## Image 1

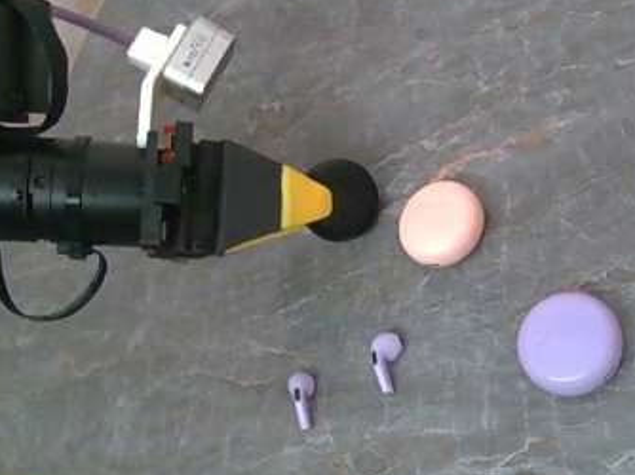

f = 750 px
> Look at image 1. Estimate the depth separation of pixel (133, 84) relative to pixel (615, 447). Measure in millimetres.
I'd say 367 mm.
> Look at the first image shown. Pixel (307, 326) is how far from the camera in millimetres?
It's about 452 mm away.
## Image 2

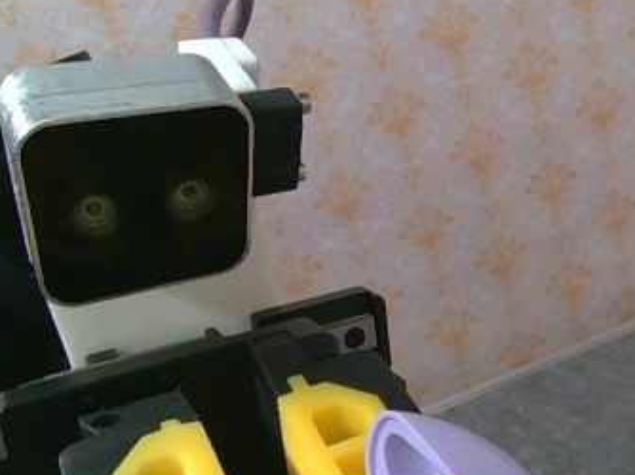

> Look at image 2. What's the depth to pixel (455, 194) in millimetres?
Estimated at 754 mm.
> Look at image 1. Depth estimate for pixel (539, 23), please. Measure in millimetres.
Approximately 443 mm.
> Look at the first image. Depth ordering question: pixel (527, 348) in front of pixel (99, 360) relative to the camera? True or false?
True.
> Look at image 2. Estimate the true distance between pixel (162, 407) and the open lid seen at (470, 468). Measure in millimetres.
Roughly 73 mm in a straight line.
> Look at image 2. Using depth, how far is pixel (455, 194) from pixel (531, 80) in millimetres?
Best guess: 138 mm.
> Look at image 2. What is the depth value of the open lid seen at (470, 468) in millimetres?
Close to 108 mm.
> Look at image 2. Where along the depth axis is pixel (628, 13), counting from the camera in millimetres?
Approximately 722 mm.
